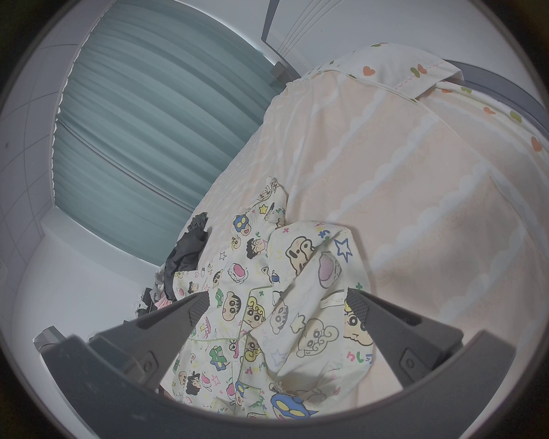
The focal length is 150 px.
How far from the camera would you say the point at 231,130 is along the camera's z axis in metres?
1.239

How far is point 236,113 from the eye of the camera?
3.792 ft

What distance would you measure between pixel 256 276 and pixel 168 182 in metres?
1.701

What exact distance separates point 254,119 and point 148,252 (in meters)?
2.523

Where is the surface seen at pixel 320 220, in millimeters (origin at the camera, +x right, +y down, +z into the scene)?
(64, 1, 202)

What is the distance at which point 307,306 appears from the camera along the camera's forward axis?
0.491ft

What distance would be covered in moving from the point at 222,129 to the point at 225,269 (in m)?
1.362

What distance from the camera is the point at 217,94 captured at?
1001 mm

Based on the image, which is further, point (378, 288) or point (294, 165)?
point (294, 165)

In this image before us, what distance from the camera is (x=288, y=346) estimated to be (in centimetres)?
13.8

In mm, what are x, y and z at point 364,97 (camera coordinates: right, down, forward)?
(129, -175, 153)

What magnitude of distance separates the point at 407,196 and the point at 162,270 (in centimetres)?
102.2

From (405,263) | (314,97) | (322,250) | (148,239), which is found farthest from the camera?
(148,239)

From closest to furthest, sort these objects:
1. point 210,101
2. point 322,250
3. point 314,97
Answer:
point 322,250
point 314,97
point 210,101

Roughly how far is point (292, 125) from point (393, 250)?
0.897 feet

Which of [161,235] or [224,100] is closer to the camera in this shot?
[224,100]

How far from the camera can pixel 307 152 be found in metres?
0.218

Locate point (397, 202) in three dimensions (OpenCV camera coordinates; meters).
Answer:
(0.132, -0.019, 0.130)

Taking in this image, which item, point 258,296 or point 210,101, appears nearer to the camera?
point 258,296

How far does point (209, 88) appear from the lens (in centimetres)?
95.2

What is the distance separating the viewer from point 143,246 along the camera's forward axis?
6.154 feet

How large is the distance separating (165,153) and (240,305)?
5.357ft

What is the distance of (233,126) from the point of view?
1220mm
